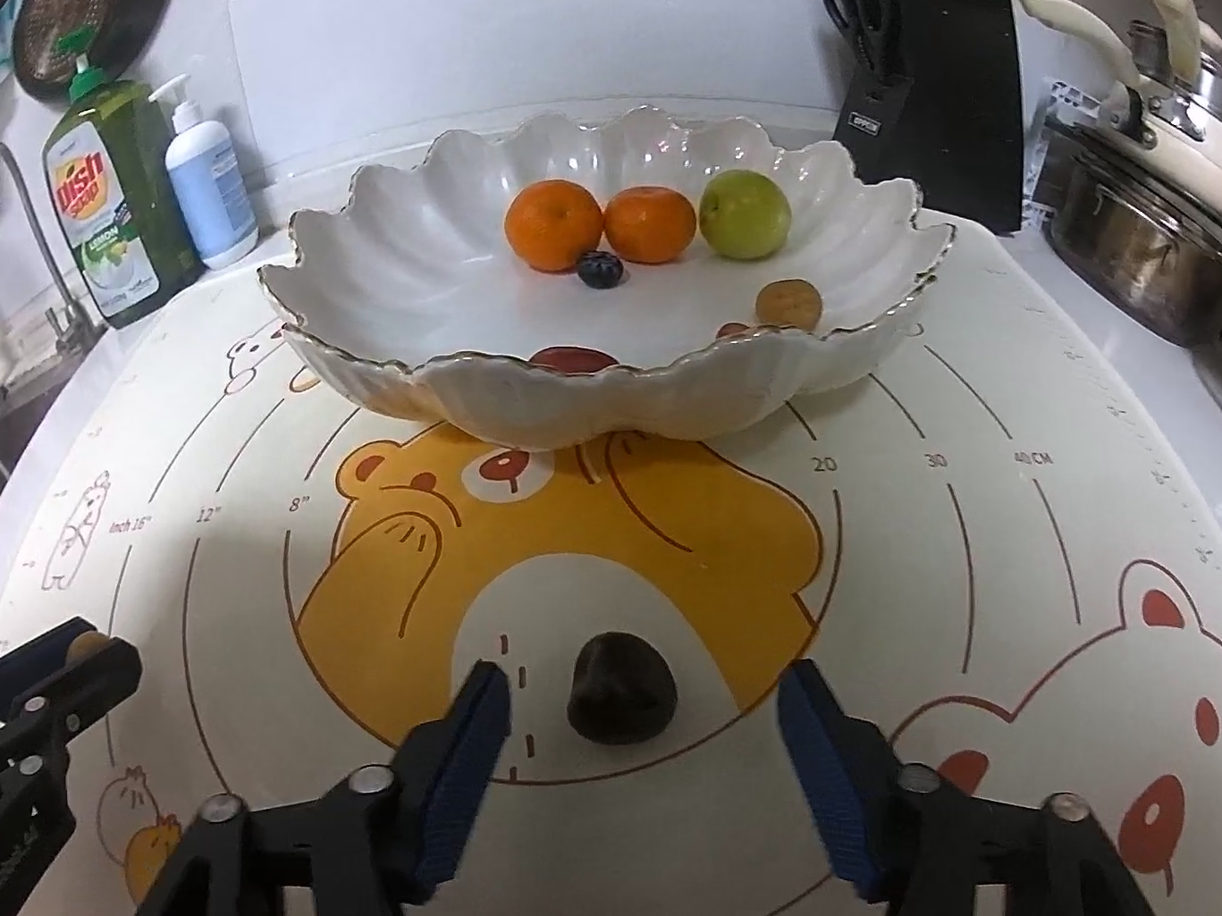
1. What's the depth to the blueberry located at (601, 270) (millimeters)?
Around 233 mm.
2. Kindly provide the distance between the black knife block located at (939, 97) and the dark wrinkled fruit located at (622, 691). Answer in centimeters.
About 42.4 cm apart.
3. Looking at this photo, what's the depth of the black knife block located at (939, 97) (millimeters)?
Depth: 257 mm.
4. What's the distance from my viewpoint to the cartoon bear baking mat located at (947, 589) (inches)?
I'd say 6.2 in.
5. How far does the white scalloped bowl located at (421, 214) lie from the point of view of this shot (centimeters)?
Its depth is about 25.2 cm.
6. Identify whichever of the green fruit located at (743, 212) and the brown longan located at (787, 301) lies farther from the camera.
The green fruit is further.
